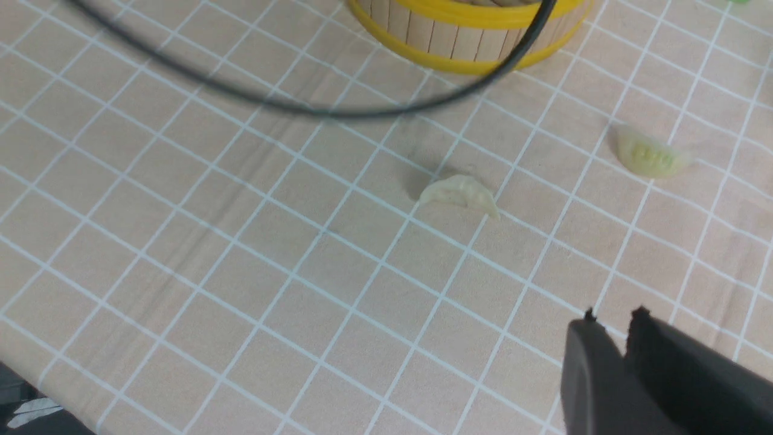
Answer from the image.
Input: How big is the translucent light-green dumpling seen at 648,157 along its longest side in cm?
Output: Probably 5.3 cm.
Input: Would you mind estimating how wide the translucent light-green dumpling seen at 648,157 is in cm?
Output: About 2.8 cm across.
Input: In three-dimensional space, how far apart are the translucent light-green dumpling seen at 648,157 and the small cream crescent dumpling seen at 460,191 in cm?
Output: About 14.4 cm, straight-line.
